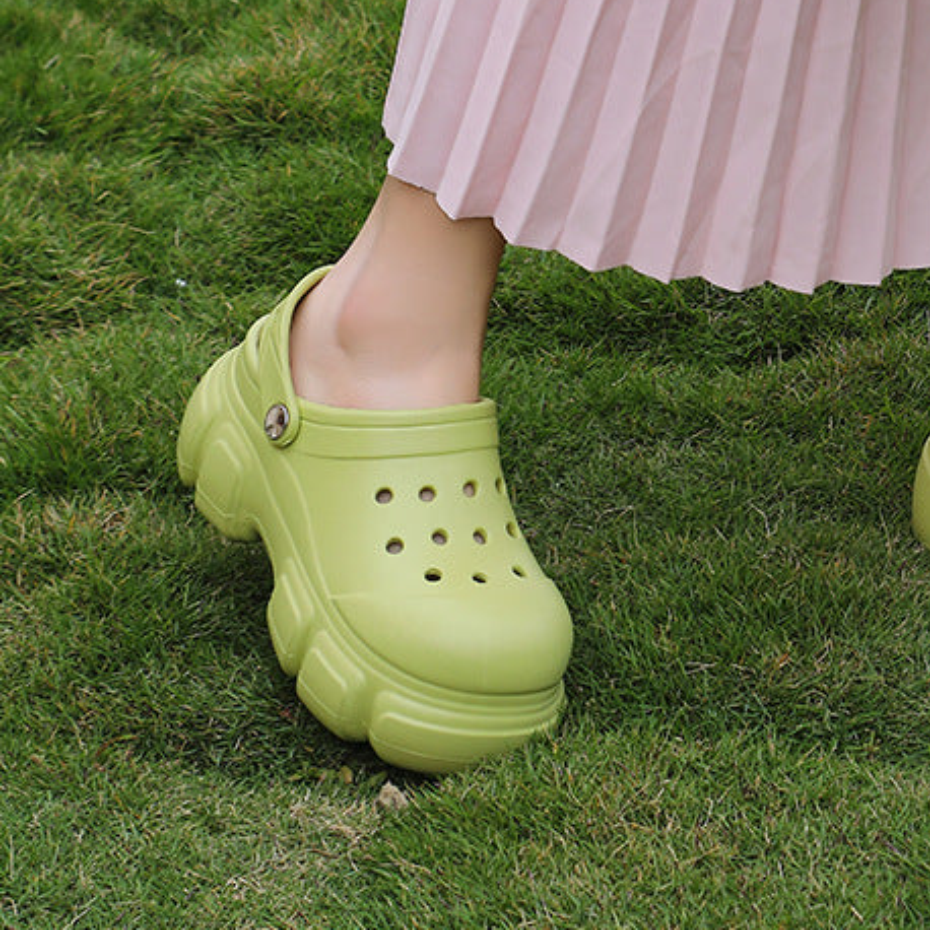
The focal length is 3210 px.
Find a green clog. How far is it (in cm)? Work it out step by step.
Position in the image: (380, 559)
Edges: (226, 356), (518, 742)
Size in pixels = sqrt((518 - 226)^2 + (742 - 356)^2) = 484 px
Physical size ≈ 23.4 cm
Depth = focal length * physical size / size in pixels = 3210 * 23.4 / 484 = 155.2 cm
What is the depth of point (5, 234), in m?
2.00
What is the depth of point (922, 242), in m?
1.59
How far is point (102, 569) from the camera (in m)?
1.66
